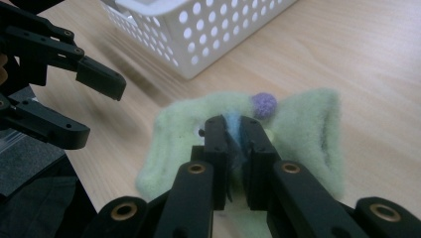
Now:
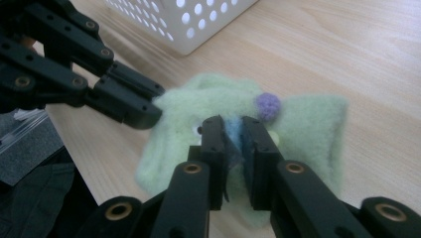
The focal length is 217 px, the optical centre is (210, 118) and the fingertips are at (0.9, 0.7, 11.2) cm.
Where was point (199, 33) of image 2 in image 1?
[202, 59]
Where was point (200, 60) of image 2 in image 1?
[202, 85]
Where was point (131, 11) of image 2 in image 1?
[138, 35]
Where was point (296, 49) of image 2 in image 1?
[292, 79]
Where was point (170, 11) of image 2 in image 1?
[177, 40]
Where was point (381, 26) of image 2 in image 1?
[368, 62]
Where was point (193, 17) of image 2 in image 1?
[197, 45]
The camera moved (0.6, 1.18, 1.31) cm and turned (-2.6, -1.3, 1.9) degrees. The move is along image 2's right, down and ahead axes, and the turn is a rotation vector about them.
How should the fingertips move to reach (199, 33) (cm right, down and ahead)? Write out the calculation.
Match in image 1: (202, 59)
Lens distortion: small
Without the rotation = (202, 59) rotated by (2.6, 1.3, -1.9) degrees = (205, 49)
Disparity in y = 49 − 33 = 16 px
Pixels from centre = 49 − 118 = -69 px
Depth = (focal length × move down − pixels from centre × move ahead) / disparity = (217 × 1.18 − (-69) × 1.31) / 16 = (256.06 − (-90.39)) / 16 = 346.45 / 16 = 21.7 cm
Right of the camera = (x − centre x) × depth / focal length = (199 − 210) × 21.7 / 217 = -1.1 cm
Down from the camera = (y − centre y) × depth / focal length = (33 − 118) × 21.7 / 217 = -8.5 cm
Offset = (right, down, depth) − fingertips = (-1.1, -8.5, 21.7) − (0.9, 0.7, 11.2) = (-2.0, -9.2, 10.5) cm
If I closed now, would that point be between the fingertips? no
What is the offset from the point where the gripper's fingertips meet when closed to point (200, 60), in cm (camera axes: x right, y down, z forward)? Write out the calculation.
Match in image 1: (202, 85)
Lens distortion: small
Without the rotation = (202, 85) rotated by (2.6, 1.3, -1.9) degrees = (206, 75)
Disparity in y = 75 − 60 = 15 px
Pixels from centre = 75 − 118 = -43 px
Depth = (focal length × move down − pixels from centre × move ahead) / disparity = (217 × 1.18 − (-43) × 1.31) / 15 = (256.06 − (-56.33)) / 15 = 312.39 / 15 = 20.8 cm
Right of the camera = (x − centre x) × depth / focal length = (200 − 210) × 20.8 / 217 = -1.0 cm
Down from the camera = (y − centre y) × depth / focal length = (60 − 118) × 20.8 / 217 = -5.6 cm
Offset = (right, down, depth) − fingertips = (-1.0, -5.6, 20.8) − (0.9, 0.7, 11.2) = (-1.9, -6.3, 9.6) cm
If I closed now, would that point be between the fingertips? no
